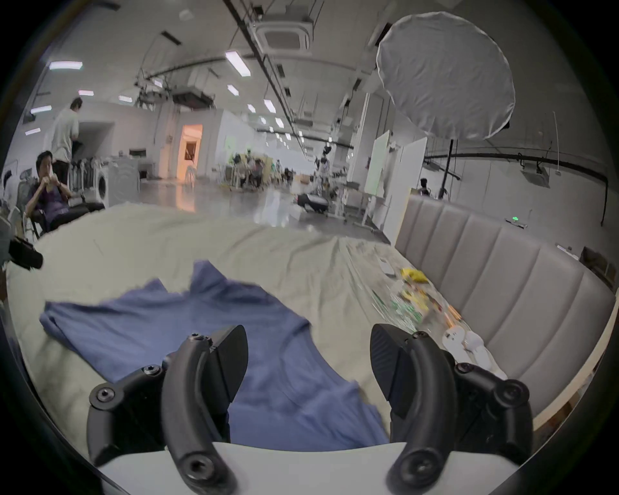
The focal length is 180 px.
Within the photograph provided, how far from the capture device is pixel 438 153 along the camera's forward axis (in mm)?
6633

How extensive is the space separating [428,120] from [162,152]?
313.94 inches

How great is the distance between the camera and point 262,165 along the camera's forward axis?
18.157 ft

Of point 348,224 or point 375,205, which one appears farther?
point 375,205

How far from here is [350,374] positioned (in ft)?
0.91

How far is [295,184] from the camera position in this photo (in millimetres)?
6549

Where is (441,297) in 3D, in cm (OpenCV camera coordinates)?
(50.3, 19.0, 56.6)

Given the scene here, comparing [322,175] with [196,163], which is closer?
[322,175]

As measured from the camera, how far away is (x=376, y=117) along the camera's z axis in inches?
184.79

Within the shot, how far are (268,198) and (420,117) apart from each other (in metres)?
4.30

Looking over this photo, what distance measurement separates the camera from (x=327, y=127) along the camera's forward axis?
264.51 inches

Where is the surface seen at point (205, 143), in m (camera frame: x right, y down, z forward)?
(-3.940, -3.939, 5.465)

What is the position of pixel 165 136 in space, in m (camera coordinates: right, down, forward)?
(-5.462, -4.194, 4.616)

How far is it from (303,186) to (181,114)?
598.7cm

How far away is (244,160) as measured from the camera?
5.73 m

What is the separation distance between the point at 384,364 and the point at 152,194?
538.7 centimetres

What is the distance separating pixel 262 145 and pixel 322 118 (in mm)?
2769

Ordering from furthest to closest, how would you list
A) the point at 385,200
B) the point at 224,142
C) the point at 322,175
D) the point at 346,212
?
the point at 224,142, the point at 346,212, the point at 322,175, the point at 385,200

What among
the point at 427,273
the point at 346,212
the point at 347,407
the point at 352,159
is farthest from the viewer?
the point at 352,159

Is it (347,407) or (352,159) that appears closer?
(347,407)

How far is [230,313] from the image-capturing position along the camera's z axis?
0.36 m

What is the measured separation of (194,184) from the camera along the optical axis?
16.934 ft

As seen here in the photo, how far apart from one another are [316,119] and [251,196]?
4910mm
